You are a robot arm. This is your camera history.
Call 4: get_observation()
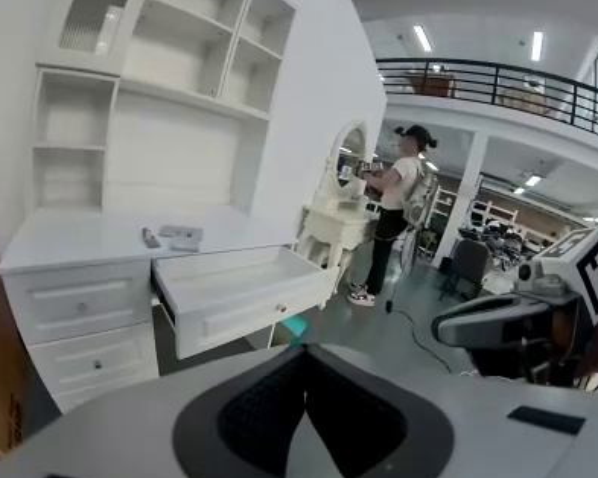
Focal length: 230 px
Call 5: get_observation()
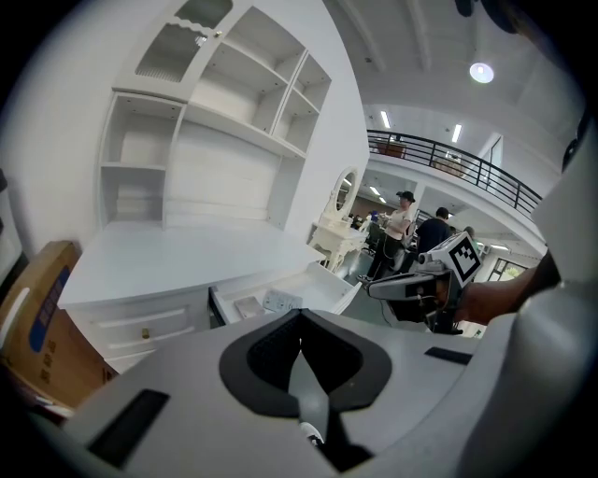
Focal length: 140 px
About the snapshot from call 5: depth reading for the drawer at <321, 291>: 68.3 centimetres
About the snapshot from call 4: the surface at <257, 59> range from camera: 102.9 centimetres
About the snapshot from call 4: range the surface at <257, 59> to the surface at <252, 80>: 12.7 centimetres
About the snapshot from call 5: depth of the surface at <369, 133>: 371.9 centimetres
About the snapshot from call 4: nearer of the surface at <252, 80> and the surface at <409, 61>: The surface at <252, 80>
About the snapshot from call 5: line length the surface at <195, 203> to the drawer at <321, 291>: 84.7 centimetres
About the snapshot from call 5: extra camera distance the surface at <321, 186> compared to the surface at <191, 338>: 143.0 centimetres
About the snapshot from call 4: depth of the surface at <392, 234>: 189.5 centimetres
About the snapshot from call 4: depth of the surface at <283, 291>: 67.2 centimetres
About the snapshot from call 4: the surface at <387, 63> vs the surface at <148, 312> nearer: The surface at <148, 312>
